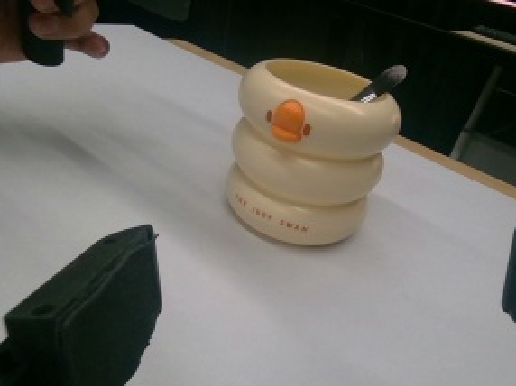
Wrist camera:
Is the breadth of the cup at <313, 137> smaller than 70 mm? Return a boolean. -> False
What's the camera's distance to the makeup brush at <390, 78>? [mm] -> Approx. 245 mm.
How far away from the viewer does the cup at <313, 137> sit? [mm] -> Approx. 211 mm.
